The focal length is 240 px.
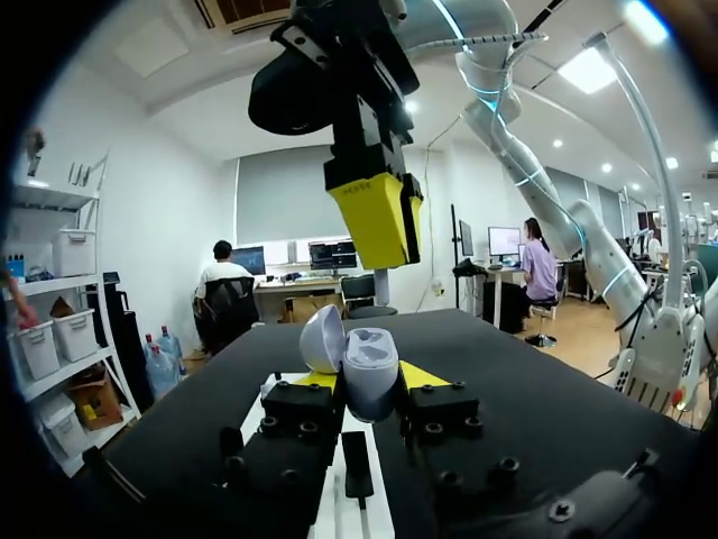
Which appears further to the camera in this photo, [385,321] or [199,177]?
[199,177]

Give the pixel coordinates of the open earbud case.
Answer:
[370,362]

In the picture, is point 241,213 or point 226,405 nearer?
point 226,405

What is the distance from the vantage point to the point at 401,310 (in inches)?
119.80

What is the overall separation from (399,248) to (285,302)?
1.63 m

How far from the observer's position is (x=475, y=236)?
294.2 centimetres

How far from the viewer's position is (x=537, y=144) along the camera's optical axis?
7.811 feet

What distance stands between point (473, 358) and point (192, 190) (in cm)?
309.5

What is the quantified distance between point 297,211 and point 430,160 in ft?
6.40

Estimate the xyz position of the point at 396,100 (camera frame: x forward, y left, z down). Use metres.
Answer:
(0.104, -0.015, -0.095)

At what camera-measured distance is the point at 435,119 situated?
2.25 meters

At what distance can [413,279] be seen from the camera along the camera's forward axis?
9.971 ft

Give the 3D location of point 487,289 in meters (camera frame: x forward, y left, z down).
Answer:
(2.475, -1.347, 0.172)

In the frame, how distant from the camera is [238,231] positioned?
2.80m

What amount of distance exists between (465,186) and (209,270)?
314.0 centimetres

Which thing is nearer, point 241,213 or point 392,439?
point 392,439

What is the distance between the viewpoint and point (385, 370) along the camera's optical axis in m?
0.09

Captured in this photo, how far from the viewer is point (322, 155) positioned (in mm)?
2847
